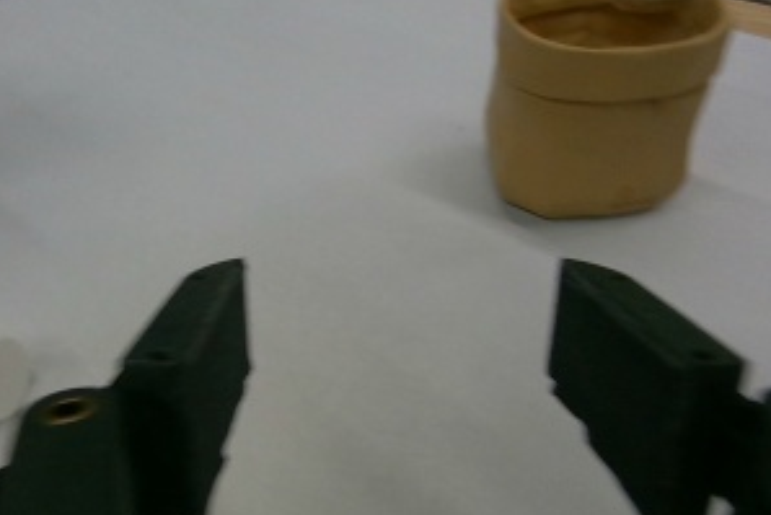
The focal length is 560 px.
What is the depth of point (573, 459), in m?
0.165
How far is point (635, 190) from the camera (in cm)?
21.5
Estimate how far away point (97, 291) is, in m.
0.222
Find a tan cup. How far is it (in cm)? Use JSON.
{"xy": [604, 68], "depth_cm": 17.7}
